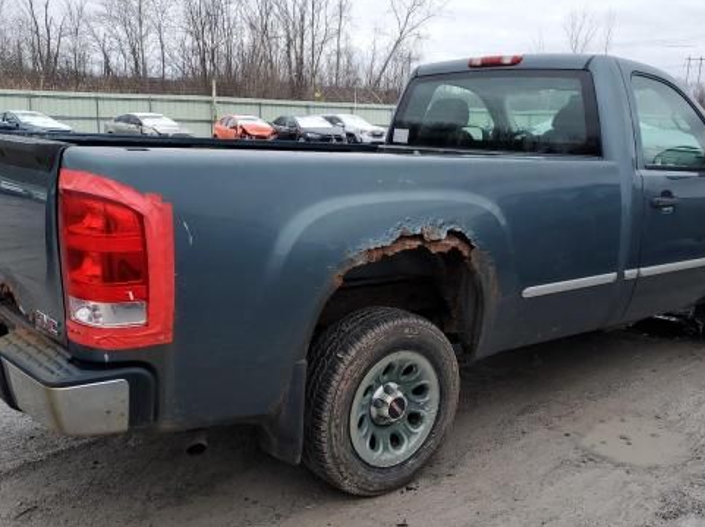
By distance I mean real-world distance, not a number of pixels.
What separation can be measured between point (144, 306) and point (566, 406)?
2768 millimetres

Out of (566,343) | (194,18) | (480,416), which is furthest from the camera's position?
(194,18)

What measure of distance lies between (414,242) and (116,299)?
4.04 feet

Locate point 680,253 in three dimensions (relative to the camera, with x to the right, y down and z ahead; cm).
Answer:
(194, -6, 430)

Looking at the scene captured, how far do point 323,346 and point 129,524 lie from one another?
1.06 metres

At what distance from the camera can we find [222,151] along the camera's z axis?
2546mm

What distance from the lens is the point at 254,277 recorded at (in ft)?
8.26

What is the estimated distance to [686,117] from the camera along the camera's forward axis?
4.52 m

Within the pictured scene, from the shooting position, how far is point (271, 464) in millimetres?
3472

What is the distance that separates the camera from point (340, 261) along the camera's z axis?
2.73 m

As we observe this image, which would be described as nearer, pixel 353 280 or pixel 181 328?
pixel 181 328

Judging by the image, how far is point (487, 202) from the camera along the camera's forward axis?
127 inches

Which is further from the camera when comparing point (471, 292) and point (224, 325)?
point (471, 292)

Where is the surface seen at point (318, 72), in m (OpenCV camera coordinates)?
(-2.43, -13.85, 54.10)

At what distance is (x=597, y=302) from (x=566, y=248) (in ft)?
1.61

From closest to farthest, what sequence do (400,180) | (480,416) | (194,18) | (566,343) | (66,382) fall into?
(66,382), (400,180), (480,416), (566,343), (194,18)

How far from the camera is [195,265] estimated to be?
238 centimetres

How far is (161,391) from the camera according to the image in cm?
245

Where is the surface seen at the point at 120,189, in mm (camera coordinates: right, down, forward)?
(-694, -221, 2239)

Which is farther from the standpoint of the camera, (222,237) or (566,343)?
(566,343)

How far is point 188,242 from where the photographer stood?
7.72 ft

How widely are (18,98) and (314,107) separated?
49.9 feet

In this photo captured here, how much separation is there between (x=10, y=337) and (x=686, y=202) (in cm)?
361
